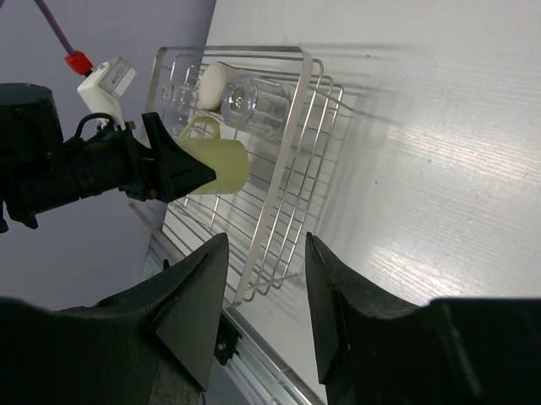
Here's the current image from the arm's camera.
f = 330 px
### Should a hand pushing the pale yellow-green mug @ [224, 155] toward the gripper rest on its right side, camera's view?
no

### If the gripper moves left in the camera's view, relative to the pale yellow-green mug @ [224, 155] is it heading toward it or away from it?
toward it

